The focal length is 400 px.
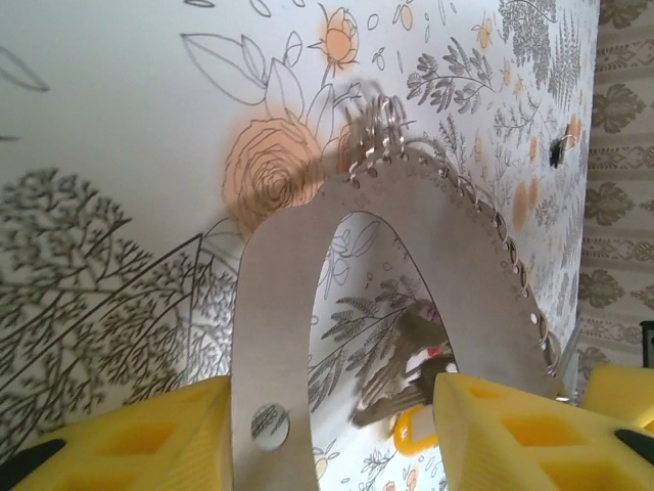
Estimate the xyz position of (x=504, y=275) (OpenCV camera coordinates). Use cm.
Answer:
(6.6, 1.1, 15.0)

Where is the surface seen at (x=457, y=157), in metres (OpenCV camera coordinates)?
(0.068, -0.048, 0.213)

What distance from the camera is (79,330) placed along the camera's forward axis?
7.9 centimetres

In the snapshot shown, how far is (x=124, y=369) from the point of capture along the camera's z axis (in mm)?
87

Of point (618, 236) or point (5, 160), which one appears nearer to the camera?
point (5, 160)

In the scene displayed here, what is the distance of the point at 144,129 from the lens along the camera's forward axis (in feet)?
0.280

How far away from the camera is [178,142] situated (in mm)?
92

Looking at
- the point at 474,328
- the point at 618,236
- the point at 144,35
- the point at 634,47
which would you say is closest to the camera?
the point at 144,35

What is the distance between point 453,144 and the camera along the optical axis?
20.8 cm

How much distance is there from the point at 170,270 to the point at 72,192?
0.087ft

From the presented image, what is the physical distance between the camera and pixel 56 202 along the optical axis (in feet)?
0.243

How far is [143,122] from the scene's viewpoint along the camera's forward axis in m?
0.085

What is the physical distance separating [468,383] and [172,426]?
59mm

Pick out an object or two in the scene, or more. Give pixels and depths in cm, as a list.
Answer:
- keys (408, 373): 18.9 cm

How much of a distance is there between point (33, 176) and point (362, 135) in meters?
0.103

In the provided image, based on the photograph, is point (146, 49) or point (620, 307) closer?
point (146, 49)

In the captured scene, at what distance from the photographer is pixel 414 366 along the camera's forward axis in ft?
0.625

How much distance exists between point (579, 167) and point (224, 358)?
566 millimetres
